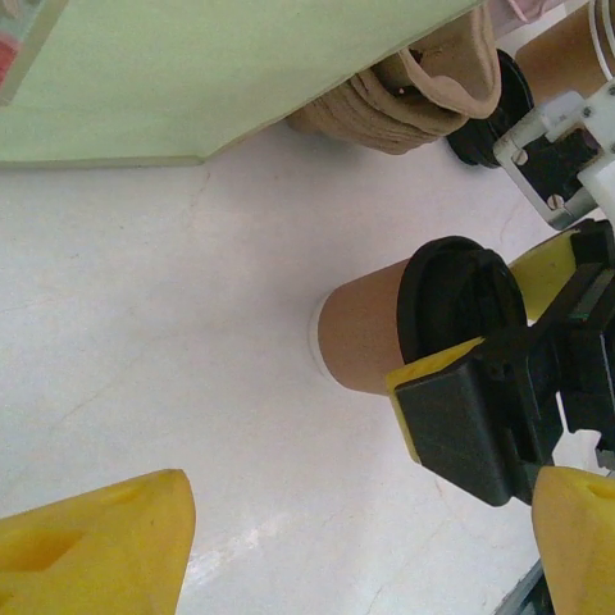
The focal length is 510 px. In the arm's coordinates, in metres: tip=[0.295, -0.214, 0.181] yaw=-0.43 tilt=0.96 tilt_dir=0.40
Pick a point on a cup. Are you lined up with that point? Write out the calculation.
Cup: pixel (360, 326)
Spot straight below the gripper: (92, 448)
Gap right in the image ≈ 0.106 m
Gap up in the image ≈ 0.057 m
Image right, in the arm's axes = (cos(yaw), sin(yaw)) = (cos(-0.43), sin(-0.43)) = (0.909, -0.417)
Image up, in the arm's axes = (-sin(yaw), cos(yaw)) = (0.417, 0.909)
Move = gap right × image right + gap up × image up = 0.106 × (0.909, -0.417) + 0.057 × (0.417, 0.909) = (0.120, 0.008) m
Target = tip + move = (0.295, -0.214) + (0.120, 0.008) = (0.415, -0.206) m
Distance to move = √(0.120² + 0.008²) = 0.120 m
Lined up (within 0.02 m)? 0.120 ≥ 0.02, so no
